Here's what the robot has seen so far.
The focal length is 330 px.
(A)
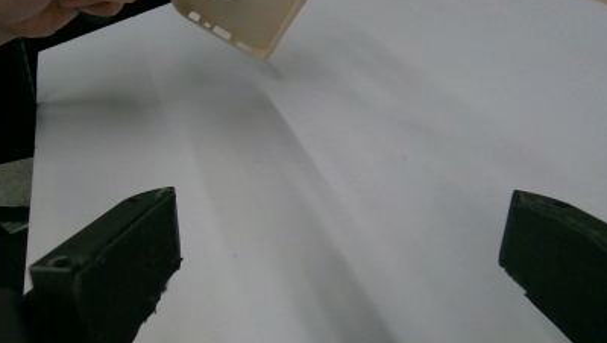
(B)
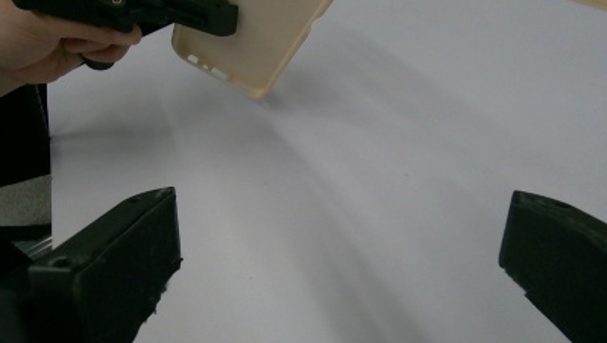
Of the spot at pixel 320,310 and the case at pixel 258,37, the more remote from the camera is the case at pixel 258,37.
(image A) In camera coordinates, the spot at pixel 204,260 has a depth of 207 millimeters.
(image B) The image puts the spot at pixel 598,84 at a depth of 235 millimeters.
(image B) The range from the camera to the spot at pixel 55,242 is 274 millimeters.
